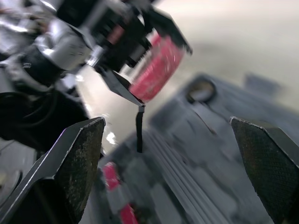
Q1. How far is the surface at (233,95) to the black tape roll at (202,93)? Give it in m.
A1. ~0.044 meters

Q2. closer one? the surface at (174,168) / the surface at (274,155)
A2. the surface at (274,155)

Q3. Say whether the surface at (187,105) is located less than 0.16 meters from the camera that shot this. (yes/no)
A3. no

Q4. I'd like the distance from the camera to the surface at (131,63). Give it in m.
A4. ~0.219 meters

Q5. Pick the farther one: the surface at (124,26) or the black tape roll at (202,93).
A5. the black tape roll at (202,93)

